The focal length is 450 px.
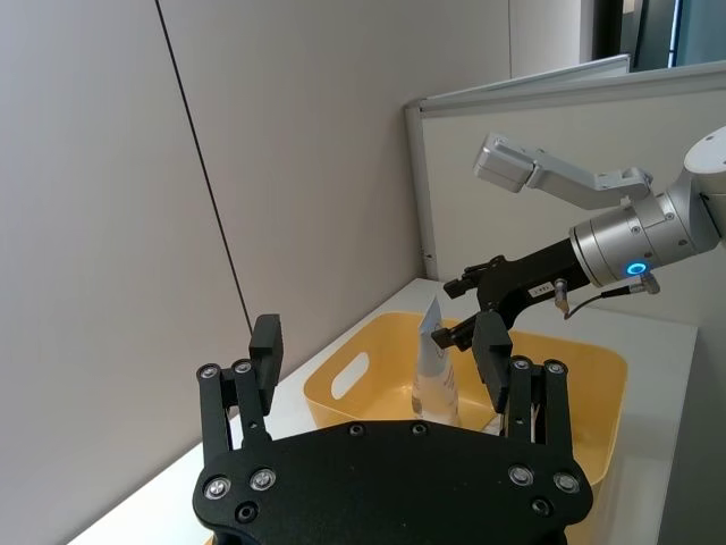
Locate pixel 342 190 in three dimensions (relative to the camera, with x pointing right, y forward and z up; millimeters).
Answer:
(-31, 705, 132)

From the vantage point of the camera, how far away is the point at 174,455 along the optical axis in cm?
58.3

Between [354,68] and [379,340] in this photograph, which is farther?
[354,68]

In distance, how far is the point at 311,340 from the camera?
0.744 meters

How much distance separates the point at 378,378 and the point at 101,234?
370 millimetres

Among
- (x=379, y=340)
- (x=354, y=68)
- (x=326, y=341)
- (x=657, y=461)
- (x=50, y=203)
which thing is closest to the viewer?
(x=50, y=203)

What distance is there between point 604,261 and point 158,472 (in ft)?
1.859

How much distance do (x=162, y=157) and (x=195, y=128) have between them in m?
0.049

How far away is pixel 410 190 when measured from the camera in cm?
86.3

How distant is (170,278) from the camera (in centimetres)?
52.9

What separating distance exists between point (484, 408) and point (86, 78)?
554 millimetres

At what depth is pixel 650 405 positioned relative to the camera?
0.526 meters

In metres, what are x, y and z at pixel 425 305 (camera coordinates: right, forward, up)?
(0.120, 0.839, -0.060)

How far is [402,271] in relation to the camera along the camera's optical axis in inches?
35.81

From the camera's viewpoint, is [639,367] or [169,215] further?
[639,367]

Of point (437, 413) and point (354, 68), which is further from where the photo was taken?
point (354, 68)

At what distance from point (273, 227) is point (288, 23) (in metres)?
0.259

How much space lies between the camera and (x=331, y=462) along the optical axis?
0.108 m

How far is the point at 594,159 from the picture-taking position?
0.624 metres

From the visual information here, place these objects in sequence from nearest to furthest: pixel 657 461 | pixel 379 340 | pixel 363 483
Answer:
pixel 363 483, pixel 657 461, pixel 379 340

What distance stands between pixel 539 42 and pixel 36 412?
1.306m

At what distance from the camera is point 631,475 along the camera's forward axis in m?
0.443

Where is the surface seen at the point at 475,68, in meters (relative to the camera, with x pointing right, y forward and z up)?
(0.245, 0.953, 0.441)
